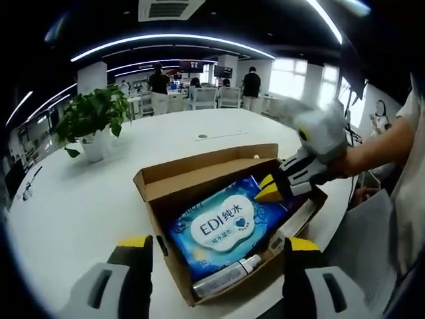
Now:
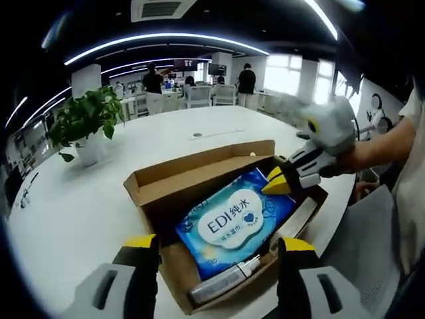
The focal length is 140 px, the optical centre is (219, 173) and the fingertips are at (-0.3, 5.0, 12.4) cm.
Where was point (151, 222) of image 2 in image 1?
[157, 217]
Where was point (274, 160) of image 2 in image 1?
[277, 163]
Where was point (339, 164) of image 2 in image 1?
[330, 171]
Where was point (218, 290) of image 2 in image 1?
[221, 285]
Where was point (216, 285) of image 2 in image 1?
[219, 280]
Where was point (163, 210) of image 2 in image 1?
[170, 206]
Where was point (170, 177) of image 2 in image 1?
[177, 175]
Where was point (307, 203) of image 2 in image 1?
[307, 204]
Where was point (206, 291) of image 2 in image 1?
[209, 285]
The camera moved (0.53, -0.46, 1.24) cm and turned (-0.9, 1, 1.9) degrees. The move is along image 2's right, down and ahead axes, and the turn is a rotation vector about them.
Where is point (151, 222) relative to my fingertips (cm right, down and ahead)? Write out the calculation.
Same point in image 1: (157, 217)
Lens distortion: too large to triangulate
Depth by eye: about 18.6 cm
Right of the camera: about -10.4 cm
Down from the camera: about 7.5 cm
From the fingertips = (right, down, depth) - fingertips = (-10.4, 7.5, 18.6) - (-0.3, 5.0, 12.4) = (-10.1, 2.5, 6.2) cm
Between the fingers? no
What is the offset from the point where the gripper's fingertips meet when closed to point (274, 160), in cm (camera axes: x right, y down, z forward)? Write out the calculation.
Same point in image 1: (277, 163)
Lens distortion: small
Without the rotation = (277, 163) rotated by (0.9, -1, -1.9) degrees = (274, 159)
Disparity in y = 159 - 160 = -1 px, too small to triangulate
Depth by eye: about 30.1 cm
Right of the camera: about 12.6 cm
Down from the camera: about -2.9 cm
From the fingertips = (right, down, depth) - fingertips = (12.6, -2.9, 30.1) - (-0.3, 5.0, 12.4) = (12.9, -7.9, 17.7) cm
Between the fingers? no
